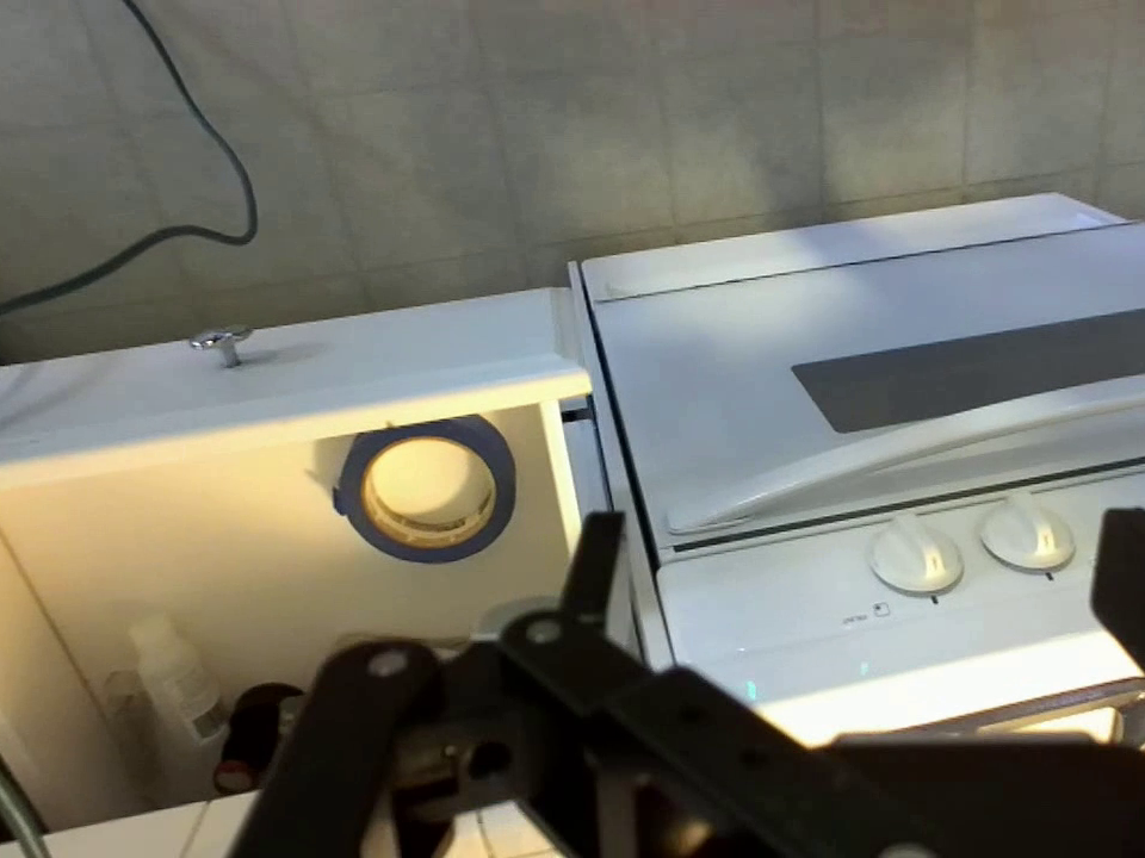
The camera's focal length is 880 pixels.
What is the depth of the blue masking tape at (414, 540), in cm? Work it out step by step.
Actual size ≈ 11.0 cm
Edge pixels: (335, 508), (514, 479)
Size in pixels = sqrt((514 - 335)^2 + (508 - 479)^2) = 181 px
Distance = focal length * actual size / size in pixels = 880 * 11.0 / 181 = 53.5 cm
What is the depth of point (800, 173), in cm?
129.4
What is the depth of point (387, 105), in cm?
115.1
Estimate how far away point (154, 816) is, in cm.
50.0
